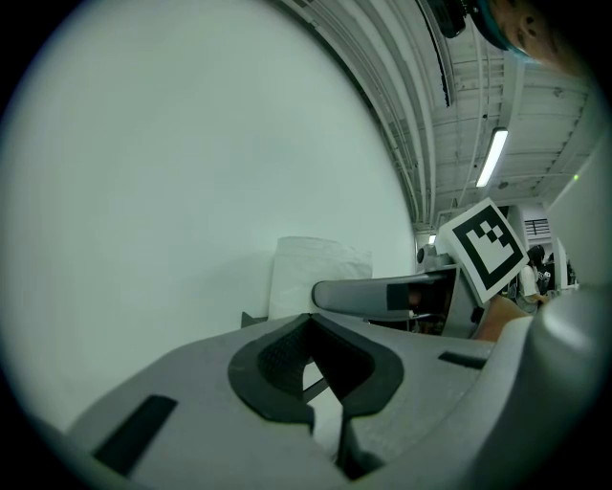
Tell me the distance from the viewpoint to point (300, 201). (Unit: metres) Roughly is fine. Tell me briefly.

The camera is separated from point (300, 201) by 0.25 metres.

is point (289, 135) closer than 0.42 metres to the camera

yes

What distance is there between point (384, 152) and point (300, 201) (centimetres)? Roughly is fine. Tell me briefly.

The segment joining point (384, 152) and point (300, 201) has a length of 153 centimetres.

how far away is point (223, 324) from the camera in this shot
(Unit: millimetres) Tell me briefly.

Point (223, 324) appears at a camera distance of 141 millimetres.

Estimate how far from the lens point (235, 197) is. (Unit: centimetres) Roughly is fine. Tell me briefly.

The z-distance from the camera to point (235, 197) is 17 centimetres.

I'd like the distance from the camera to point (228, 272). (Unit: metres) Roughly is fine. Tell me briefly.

From where the picture was taken, point (228, 272) is about 0.15 metres away.

